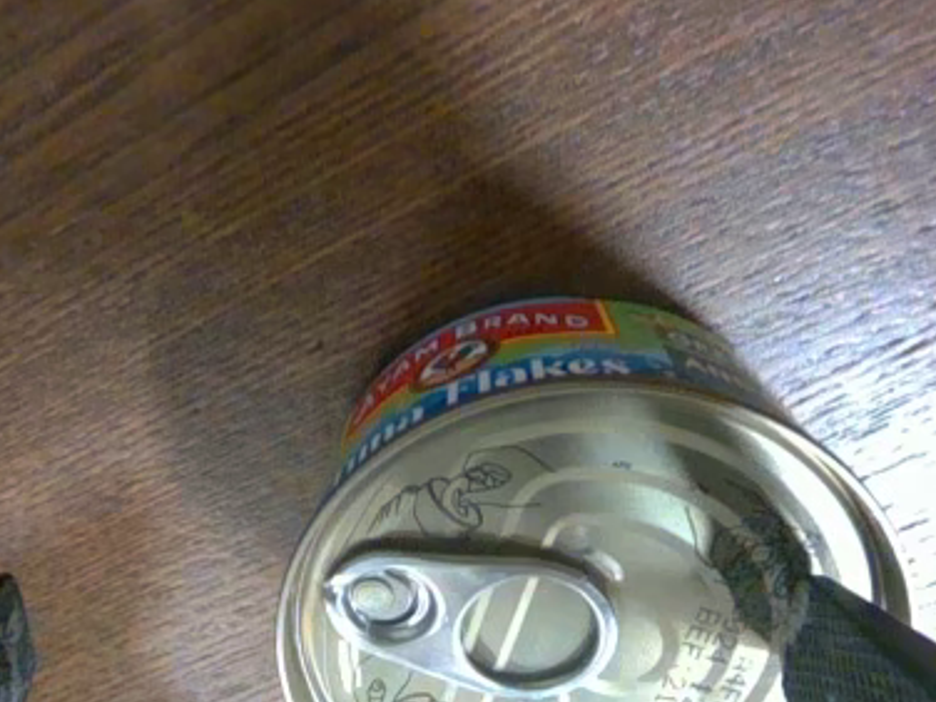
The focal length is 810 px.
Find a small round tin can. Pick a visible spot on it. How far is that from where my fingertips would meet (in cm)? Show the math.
Where the fingertips would meet: at (411, 617), depth: about 9.5 cm
Small round tin can: at (583, 511), depth: about 9.3 cm
Ahead = object depth - fingertip depth = 9.3 - 9.5 = -0.2 cm
Right of the fingertips: about 2.0 cm
Down from the fingertips: about -1.3 cm
Distance = sqrt(ahead^2 + right^2 + down^2) = sqrt((-0.2)^2 + 2.0^2 + (-1.3)^2) = 2.4 cm
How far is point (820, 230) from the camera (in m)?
0.113
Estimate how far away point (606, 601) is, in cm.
9.5
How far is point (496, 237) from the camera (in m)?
0.115
